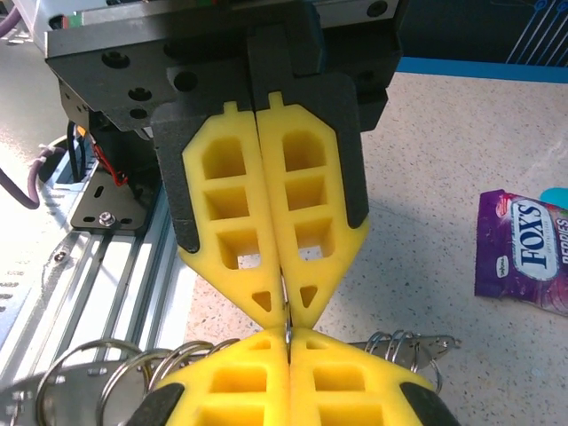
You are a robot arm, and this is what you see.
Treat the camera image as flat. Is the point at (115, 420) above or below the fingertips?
Below.

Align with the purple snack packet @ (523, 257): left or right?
Right.

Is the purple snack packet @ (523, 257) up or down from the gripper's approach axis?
Down.

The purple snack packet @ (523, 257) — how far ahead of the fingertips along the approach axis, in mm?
Approximately 198 millimetres.

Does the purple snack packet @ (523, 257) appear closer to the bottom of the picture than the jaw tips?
No.

